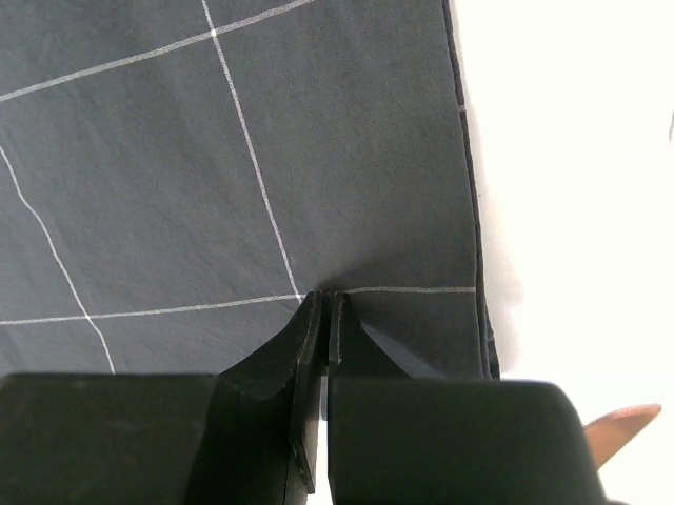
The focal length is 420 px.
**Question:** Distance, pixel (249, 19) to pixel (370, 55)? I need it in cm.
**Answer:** Roughly 3.6 centimeters

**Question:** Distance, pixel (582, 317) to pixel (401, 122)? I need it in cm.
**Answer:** Roughly 8.3 centimeters

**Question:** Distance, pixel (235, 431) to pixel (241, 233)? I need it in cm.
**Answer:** Roughly 10.7 centimeters

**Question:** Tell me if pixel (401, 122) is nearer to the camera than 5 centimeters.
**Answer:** No

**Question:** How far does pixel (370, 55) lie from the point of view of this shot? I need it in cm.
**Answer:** Roughly 11.0 centimeters

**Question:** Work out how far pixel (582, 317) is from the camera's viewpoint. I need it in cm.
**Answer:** Roughly 12.9 centimeters

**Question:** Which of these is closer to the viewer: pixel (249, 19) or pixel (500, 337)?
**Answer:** Pixel (249, 19)

